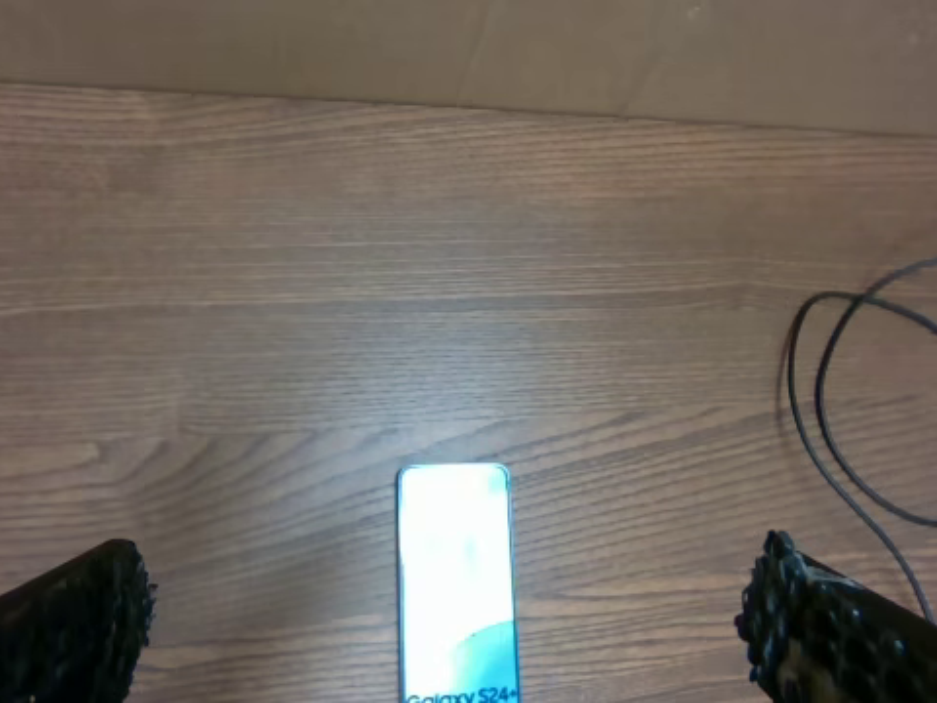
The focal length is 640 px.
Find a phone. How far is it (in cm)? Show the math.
Position in the image: (453, 508)
Edge pixels: (398, 585), (511, 582)
Apparent size = sqrt((511 - 398)^2 + (585 - 582)^2) = 113 px
Physical size: about 7.4 cm
Depth = focal length * physical size / apparent size = 640 * 7.4 / 113 = 41.9 cm
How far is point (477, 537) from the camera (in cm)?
42.1
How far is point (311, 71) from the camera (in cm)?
46.0
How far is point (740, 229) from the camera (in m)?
0.55
